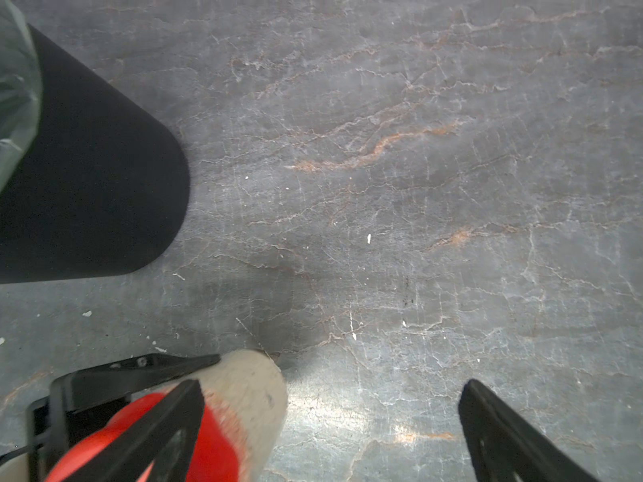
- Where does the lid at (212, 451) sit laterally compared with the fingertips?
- left 5cm
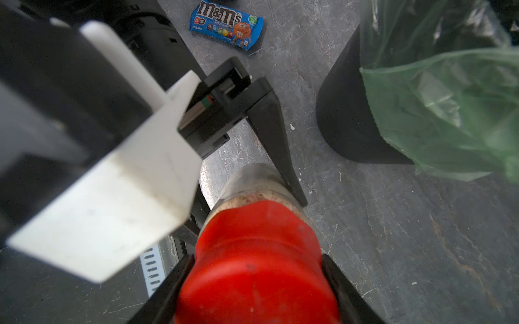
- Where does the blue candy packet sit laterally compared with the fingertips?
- left 5cm
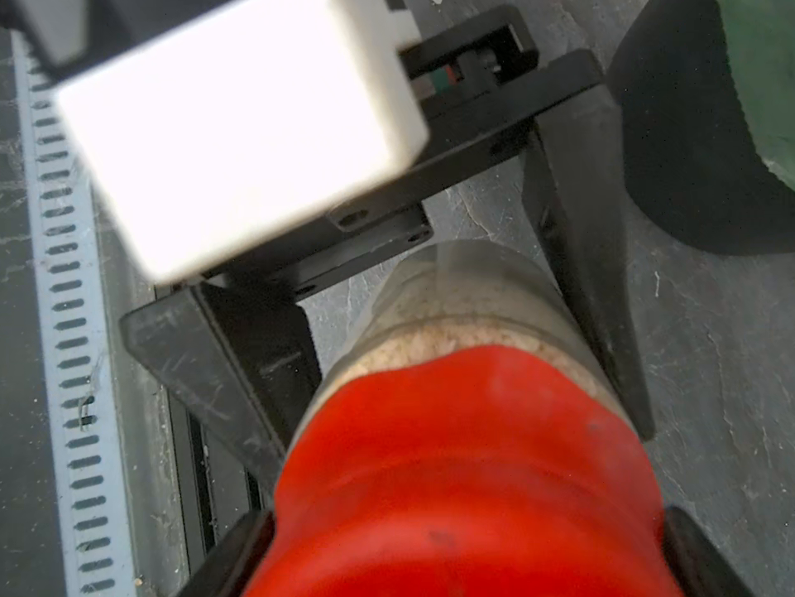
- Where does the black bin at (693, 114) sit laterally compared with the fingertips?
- right 11cm
